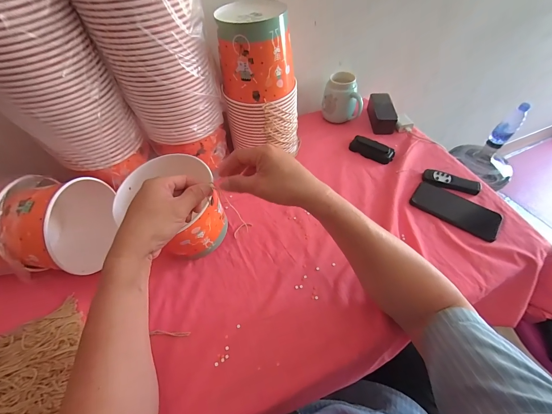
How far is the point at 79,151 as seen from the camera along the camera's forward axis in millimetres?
426

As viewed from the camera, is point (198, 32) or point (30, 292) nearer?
point (198, 32)

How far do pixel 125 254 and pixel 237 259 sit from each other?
0.234 metres

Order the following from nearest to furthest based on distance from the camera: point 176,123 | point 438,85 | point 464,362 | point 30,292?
point 464,362 < point 176,123 < point 30,292 < point 438,85

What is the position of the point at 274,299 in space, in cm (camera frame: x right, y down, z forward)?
(-0.2, 16.1, 44.5)

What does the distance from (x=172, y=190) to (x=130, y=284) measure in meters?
0.126

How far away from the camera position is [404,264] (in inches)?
13.46

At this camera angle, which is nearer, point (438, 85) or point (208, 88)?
point (208, 88)

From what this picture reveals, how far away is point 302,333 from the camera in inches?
16.18

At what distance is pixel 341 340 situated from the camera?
1.325ft

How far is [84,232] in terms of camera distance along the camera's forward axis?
1.897 feet

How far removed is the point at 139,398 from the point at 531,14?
1672 mm

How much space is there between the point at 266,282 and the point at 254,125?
328 millimetres

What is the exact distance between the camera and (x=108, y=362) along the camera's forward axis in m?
0.274

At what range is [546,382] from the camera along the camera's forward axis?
23.4 centimetres

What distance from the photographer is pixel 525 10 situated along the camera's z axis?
1009 millimetres

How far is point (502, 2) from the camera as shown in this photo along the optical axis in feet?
3.412

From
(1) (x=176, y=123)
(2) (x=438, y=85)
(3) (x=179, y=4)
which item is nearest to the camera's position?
(3) (x=179, y=4)

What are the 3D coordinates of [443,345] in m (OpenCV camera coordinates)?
(0.194, 0.161, 0.296)

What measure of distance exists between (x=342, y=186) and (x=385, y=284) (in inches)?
11.21

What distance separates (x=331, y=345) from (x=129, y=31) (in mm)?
539

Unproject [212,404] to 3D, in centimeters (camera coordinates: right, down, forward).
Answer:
(-9.0, 28.1, 36.4)

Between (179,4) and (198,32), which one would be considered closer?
(179,4)
